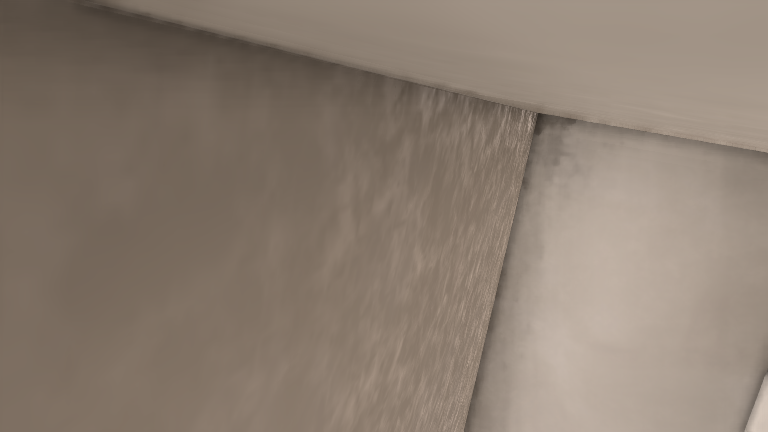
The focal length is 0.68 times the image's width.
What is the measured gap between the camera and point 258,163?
30.2 cm

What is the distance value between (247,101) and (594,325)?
5.802 ft

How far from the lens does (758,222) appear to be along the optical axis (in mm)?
1584

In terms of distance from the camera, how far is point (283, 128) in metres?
0.317

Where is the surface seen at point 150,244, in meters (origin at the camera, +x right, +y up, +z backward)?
(-0.105, -0.013, -0.237)

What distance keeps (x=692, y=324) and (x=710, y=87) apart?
6.126ft

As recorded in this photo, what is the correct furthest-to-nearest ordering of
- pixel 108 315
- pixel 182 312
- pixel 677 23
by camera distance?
pixel 182 312
pixel 108 315
pixel 677 23

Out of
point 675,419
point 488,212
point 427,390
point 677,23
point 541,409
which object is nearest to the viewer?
point 677,23

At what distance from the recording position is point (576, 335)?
1828 mm

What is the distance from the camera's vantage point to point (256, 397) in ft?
1.209

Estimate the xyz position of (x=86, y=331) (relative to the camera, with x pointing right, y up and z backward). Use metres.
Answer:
(-0.121, -0.047, -0.216)

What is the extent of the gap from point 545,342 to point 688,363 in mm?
445

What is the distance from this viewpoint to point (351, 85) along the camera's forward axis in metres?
0.390

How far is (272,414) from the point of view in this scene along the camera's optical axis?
1.310 ft

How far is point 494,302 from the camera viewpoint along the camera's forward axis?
6.281 feet

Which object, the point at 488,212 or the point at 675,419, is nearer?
the point at 488,212

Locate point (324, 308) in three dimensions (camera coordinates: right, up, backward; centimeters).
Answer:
(-5.0, -7.8, -44.4)

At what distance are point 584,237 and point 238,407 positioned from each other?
1.614 meters

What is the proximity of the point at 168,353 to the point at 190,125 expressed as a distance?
0.379ft

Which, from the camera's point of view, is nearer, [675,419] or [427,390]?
[427,390]

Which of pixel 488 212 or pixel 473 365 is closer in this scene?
pixel 488 212

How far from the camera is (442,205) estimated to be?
76.4cm

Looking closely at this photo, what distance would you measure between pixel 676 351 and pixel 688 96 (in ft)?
6.123
